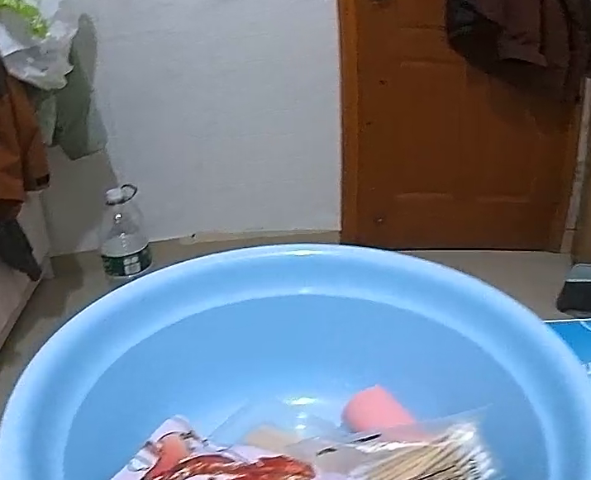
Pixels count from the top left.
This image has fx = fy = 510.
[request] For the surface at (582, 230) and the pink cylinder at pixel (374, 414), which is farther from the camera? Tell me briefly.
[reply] Farther: the surface at (582, 230)
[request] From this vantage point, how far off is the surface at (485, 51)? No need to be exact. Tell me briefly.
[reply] Looks like 143 centimeters.
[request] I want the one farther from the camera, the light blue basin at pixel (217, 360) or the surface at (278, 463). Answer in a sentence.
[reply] I'd go with the light blue basin at pixel (217, 360).
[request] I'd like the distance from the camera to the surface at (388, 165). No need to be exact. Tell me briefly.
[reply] Estimated at 163 centimeters.
